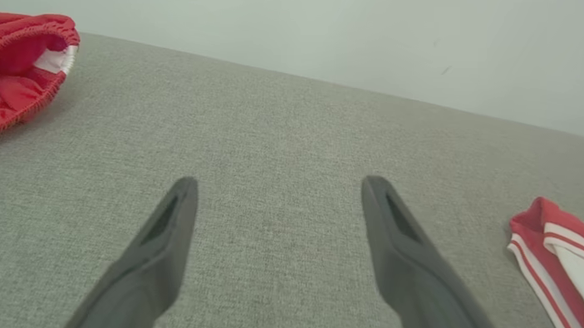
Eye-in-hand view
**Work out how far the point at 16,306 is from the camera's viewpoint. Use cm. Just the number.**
16.6

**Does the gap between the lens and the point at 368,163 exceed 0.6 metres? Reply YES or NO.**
NO

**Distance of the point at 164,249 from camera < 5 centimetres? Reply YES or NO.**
NO

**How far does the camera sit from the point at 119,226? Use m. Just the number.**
0.209

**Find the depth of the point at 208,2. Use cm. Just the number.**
57.0

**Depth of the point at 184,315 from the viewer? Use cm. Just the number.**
17.9

